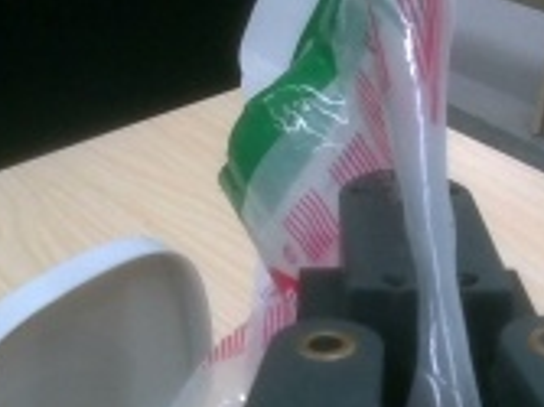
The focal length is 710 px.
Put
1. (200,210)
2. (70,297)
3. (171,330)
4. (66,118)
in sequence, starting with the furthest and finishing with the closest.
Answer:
(66,118) → (200,210) → (171,330) → (70,297)

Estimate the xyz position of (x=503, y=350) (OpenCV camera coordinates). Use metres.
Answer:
(0.023, 0.015, 0.069)

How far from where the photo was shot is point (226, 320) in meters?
0.42

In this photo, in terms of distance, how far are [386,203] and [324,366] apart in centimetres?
4.0

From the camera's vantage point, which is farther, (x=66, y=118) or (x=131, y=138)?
(x=66, y=118)

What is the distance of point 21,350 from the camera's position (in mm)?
178

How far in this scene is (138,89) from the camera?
728 millimetres

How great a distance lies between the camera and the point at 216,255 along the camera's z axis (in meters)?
0.47

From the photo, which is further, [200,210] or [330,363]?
[200,210]

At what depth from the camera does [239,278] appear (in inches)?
17.83

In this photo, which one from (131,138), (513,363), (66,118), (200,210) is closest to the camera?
(513,363)

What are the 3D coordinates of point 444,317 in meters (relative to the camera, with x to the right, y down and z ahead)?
(0.019, 0.013, 0.079)

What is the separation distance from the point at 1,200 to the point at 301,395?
500 mm

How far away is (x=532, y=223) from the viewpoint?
0.51 m

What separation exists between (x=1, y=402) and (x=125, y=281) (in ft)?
0.14

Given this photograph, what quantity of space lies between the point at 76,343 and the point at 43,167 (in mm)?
390

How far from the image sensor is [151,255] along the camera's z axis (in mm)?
197

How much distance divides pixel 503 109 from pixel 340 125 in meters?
2.11

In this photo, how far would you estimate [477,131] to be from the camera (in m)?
2.01

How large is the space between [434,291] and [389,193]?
1.16 inches

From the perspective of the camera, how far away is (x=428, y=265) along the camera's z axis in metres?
0.08

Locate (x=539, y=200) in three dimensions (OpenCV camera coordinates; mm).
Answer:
(206, -2, 529)
